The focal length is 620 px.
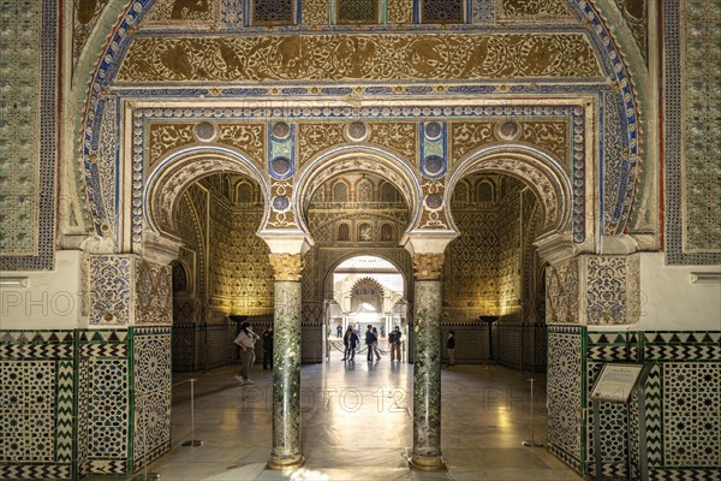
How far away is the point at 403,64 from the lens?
6.13m

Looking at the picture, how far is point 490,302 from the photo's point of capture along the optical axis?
16.9 m

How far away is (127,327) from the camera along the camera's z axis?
6023 millimetres

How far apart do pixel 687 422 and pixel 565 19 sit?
403 cm

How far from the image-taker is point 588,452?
579 centimetres

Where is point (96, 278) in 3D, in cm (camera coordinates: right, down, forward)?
(-259, 37, 605)

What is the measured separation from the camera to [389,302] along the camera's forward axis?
30.4 metres

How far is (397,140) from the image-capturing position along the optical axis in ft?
20.4

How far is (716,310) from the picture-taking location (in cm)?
578

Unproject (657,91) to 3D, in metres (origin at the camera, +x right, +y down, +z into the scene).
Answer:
(2.85, -1.42, 5.89)

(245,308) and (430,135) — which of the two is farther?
(245,308)

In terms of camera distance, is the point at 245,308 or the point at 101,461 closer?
the point at 101,461

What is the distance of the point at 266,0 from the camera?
20.6 feet

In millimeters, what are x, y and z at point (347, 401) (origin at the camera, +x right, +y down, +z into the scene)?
(-211, 2687, 10305)

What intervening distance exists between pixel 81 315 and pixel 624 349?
5194 mm

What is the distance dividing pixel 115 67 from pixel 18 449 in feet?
12.5

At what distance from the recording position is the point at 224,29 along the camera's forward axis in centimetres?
618

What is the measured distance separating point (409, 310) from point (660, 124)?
11.8 m

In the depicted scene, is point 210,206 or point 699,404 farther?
point 210,206

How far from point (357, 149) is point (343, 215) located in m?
11.1

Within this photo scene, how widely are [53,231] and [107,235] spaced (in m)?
0.48
